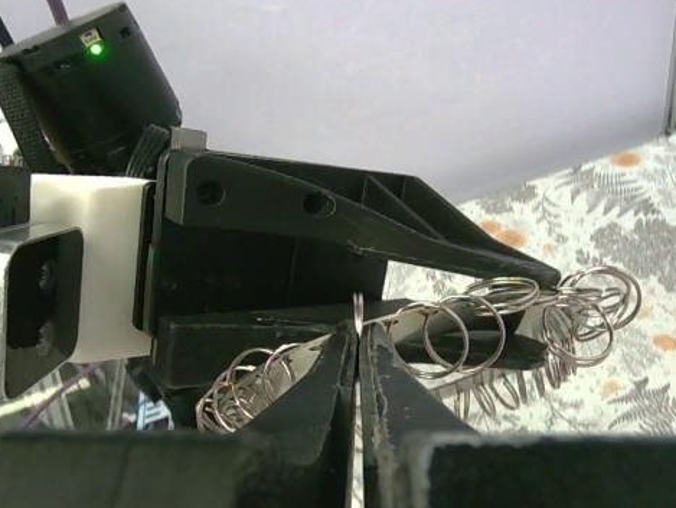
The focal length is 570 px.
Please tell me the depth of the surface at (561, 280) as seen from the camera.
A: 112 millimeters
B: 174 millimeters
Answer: B: 174 millimeters
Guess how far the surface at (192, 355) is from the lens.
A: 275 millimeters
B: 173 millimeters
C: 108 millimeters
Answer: B: 173 millimeters
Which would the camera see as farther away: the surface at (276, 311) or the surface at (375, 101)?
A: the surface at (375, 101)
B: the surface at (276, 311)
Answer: A: the surface at (375, 101)
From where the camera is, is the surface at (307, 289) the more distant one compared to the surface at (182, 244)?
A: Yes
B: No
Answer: A: Yes
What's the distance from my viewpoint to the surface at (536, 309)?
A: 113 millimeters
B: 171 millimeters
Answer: B: 171 millimeters
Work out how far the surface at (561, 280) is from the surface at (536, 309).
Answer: 13 millimeters
